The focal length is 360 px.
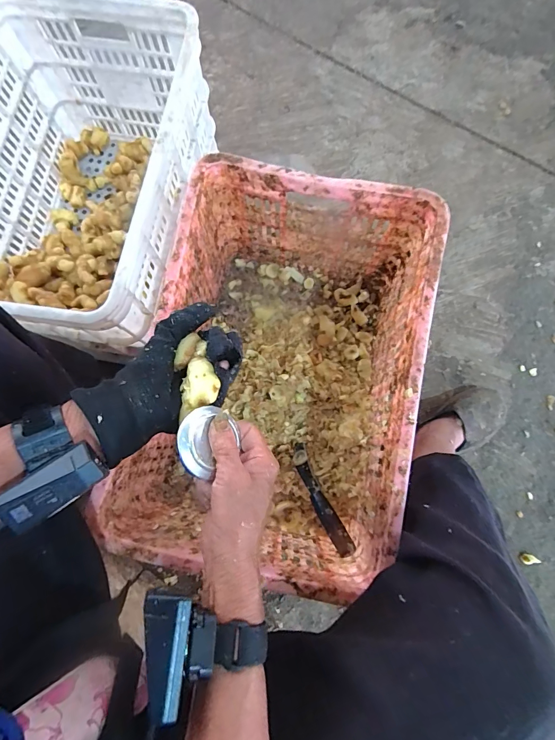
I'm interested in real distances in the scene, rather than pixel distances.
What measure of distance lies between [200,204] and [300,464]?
41.8 cm

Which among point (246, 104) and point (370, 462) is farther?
point (246, 104)

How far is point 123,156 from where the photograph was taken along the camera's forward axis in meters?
0.759

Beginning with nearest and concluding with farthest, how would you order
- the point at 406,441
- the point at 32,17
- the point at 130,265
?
the point at 406,441 → the point at 130,265 → the point at 32,17

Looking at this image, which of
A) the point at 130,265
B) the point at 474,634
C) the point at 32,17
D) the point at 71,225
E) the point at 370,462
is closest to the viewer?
the point at 474,634

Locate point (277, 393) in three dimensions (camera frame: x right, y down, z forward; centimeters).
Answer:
(0.0, 4.0, 61.9)

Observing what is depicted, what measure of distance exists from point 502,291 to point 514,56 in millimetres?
584

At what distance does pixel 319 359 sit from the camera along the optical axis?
0.674 meters

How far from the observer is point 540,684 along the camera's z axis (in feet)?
0.779

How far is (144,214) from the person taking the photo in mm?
476

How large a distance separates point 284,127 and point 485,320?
0.618 meters

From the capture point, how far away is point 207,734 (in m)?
0.229

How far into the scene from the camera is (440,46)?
2.850ft

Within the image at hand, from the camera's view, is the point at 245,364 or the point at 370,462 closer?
the point at 370,462

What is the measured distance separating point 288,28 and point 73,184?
2.106 ft

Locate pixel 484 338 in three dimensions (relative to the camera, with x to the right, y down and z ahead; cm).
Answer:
(41.9, -6.3, 73.3)

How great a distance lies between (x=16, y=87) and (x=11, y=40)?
0.065m

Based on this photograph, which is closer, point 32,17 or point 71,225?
point 32,17

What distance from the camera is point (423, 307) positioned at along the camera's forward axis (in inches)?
18.22

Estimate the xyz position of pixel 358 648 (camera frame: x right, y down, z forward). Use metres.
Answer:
(0.066, 0.224, 0.292)

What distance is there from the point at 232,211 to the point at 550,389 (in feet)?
2.270

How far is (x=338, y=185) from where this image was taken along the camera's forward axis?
498 mm

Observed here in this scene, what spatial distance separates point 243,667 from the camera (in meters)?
0.244
